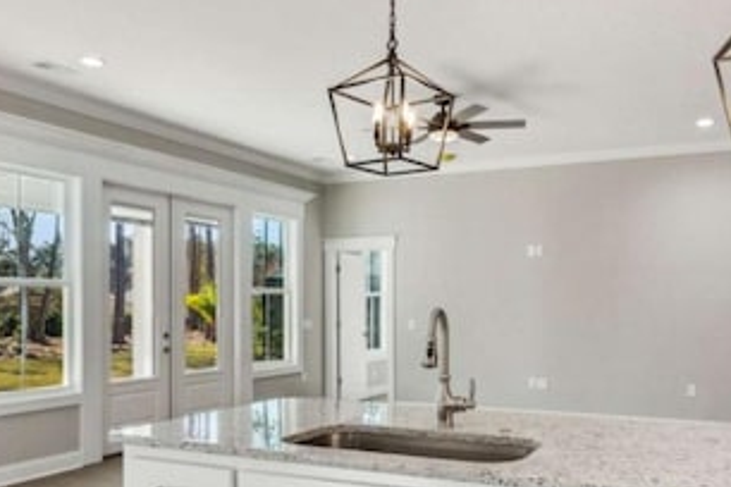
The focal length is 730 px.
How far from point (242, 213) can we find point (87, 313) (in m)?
2.06

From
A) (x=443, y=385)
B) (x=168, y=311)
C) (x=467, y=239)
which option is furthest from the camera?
(x=467, y=239)

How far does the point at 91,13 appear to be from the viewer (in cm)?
406

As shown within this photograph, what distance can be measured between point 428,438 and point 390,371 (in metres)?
6.07

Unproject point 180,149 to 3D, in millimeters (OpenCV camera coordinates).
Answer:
(-1616, -816, 6707)

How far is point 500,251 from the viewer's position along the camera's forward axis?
25.0 feet

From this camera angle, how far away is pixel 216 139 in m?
7.02

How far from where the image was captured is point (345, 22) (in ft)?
13.4

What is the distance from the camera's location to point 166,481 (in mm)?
2066

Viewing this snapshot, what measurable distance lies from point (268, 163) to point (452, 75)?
10.8 ft

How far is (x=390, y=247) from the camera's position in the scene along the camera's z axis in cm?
826

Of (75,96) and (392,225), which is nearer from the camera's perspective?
(75,96)

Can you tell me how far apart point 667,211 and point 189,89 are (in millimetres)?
4464

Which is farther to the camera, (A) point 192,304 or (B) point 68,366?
(A) point 192,304

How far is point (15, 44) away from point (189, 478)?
350 cm

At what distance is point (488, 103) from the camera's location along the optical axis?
5614 mm

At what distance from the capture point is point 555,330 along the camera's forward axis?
728cm

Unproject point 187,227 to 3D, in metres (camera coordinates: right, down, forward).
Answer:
(-1.58, -0.12, 6.76)

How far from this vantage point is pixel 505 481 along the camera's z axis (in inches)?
62.4

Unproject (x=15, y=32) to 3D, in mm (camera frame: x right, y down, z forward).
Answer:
(-1950, -1174, 4384)

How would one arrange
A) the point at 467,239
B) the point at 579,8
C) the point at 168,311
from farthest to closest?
the point at 467,239
the point at 168,311
the point at 579,8

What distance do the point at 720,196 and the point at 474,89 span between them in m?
2.97
